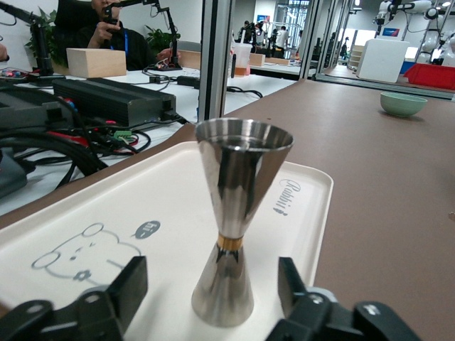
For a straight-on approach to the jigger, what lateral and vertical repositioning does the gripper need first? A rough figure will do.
Adjust 1 cm right and 5 cm up.
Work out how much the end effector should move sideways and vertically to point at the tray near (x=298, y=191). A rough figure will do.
Roughly 9 cm right and 3 cm up.
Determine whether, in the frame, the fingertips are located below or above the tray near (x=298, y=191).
In the frame, the fingertips are below the tray near (x=298, y=191).
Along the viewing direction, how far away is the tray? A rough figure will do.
Roughly 33 cm.
